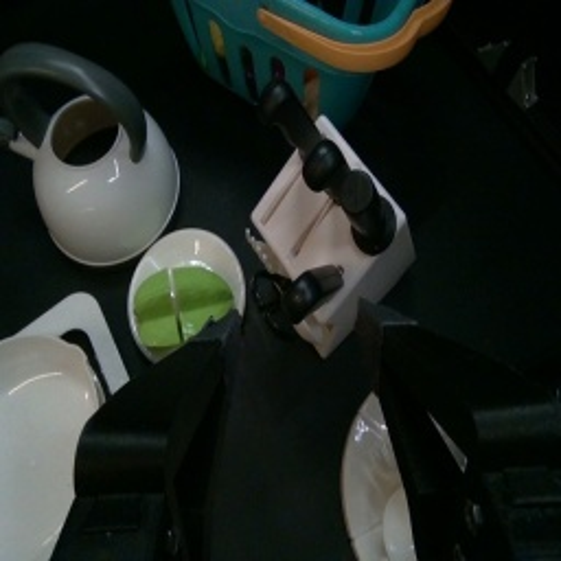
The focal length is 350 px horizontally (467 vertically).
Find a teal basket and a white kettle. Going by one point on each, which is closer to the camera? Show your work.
Teal basket: at (329, 53), depth: about 23.7 cm
White kettle: at (104, 207), depth: about 26.9 cm
Comparison: 23.7 < 26.9
Closer to the camera: teal basket
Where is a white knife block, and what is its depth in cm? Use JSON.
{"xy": [301, 229], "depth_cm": 19.6}
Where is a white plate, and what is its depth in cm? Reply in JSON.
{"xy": [49, 393], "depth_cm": 22.5}
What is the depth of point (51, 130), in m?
0.267
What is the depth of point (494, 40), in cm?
36.5
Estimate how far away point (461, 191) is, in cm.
34.1
